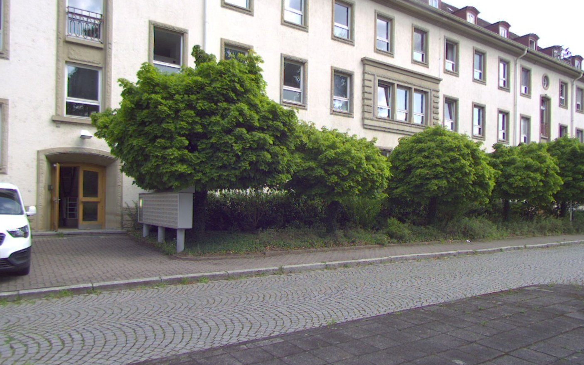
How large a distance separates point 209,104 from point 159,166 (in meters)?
1.92

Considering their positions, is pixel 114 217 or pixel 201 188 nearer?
pixel 201 188

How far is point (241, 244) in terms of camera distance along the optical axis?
1168 cm

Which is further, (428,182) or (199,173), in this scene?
(428,182)

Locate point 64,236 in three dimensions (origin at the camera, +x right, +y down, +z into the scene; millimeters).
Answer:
(-7201, 1642, 12592)

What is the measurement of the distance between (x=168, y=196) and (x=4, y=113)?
20.3ft

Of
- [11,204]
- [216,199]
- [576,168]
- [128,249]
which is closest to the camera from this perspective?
[11,204]

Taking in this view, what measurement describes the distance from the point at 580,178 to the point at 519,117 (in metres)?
9.75

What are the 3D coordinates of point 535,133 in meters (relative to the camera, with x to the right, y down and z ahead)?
(18.37, -3.56, 32.40)

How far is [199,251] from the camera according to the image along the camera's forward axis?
36.0 ft

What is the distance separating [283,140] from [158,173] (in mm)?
3439

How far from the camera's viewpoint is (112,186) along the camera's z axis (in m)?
14.4

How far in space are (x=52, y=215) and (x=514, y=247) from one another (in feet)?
55.2

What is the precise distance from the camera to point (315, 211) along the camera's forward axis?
17791 millimetres

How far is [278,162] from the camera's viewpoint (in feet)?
37.7

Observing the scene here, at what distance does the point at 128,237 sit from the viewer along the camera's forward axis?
13.0 meters

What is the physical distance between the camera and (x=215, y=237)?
1207 centimetres

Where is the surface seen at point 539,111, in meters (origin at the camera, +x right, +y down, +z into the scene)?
(19.32, -5.29, 33.55)

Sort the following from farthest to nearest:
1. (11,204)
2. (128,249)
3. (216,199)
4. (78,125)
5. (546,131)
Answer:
(546,131)
(216,199)
(78,125)
(128,249)
(11,204)

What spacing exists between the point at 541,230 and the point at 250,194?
613 inches

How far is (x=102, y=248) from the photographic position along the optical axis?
10763 mm

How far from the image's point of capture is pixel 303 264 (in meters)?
10.4

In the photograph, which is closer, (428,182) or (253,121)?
(253,121)
